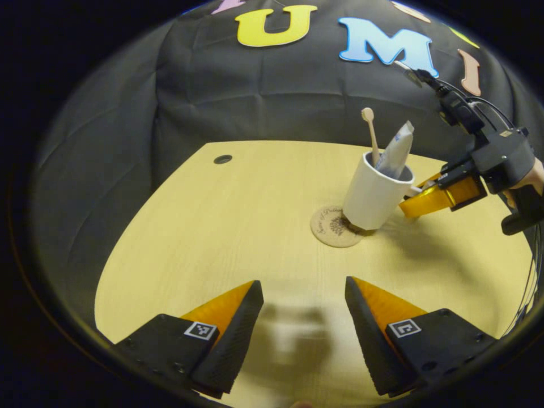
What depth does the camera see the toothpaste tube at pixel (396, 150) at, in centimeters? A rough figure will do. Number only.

17

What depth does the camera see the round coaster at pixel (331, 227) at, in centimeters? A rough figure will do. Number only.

29

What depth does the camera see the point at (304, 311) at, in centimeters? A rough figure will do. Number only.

19

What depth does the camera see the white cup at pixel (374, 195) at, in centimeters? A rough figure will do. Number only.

21

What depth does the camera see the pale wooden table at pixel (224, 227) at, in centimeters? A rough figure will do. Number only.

32

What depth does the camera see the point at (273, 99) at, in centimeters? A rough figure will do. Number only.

54

